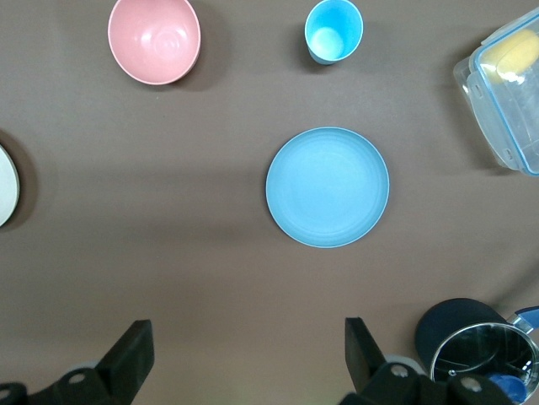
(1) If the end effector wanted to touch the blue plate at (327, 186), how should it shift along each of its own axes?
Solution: 109 millimeters to the right, then 43 millimeters up, then 396 millimeters forward.
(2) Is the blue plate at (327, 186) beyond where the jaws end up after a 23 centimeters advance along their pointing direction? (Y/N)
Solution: Y.
